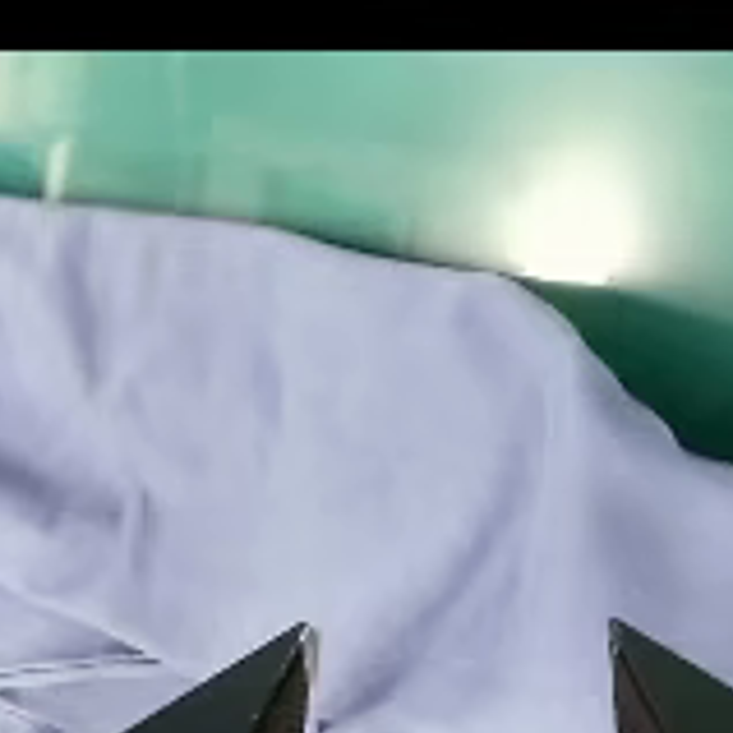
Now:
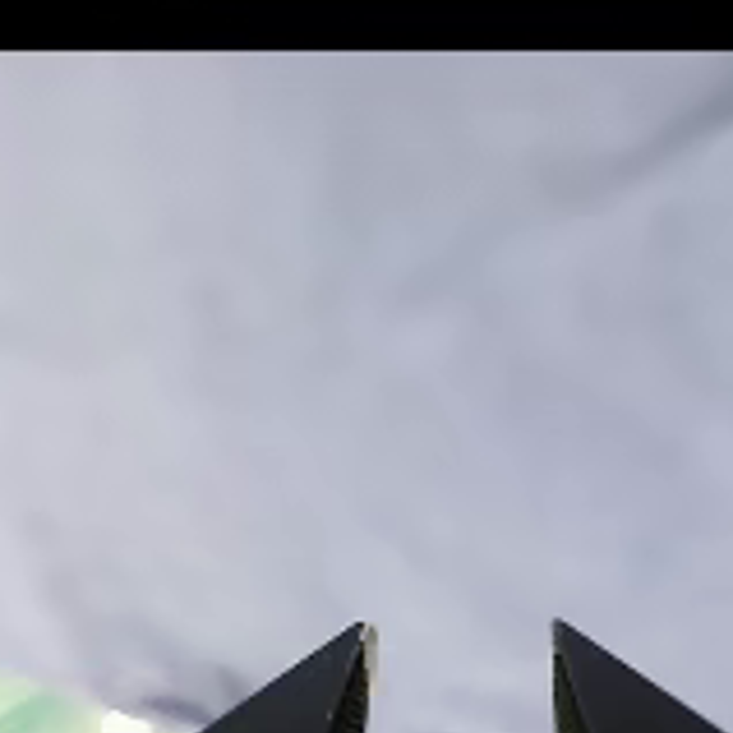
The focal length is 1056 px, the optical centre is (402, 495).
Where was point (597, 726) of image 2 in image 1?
on the gripper
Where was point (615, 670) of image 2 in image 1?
on the gripper
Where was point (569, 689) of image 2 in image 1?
on the gripper
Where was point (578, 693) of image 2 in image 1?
on the gripper
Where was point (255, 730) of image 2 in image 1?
on the gripper
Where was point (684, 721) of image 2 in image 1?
on the gripper
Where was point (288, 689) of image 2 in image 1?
on the gripper
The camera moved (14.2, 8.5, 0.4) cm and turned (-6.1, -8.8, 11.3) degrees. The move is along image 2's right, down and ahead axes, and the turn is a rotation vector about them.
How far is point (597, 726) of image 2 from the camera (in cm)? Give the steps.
Match in image 1: it moves with the camera, so can't triangulate
Estimated depth ≈ 12.9 cm
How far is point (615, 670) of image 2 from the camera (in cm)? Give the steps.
Match in image 1: it moves with the camera, so can't triangulate
Estimated depth ≈ 14.4 cm
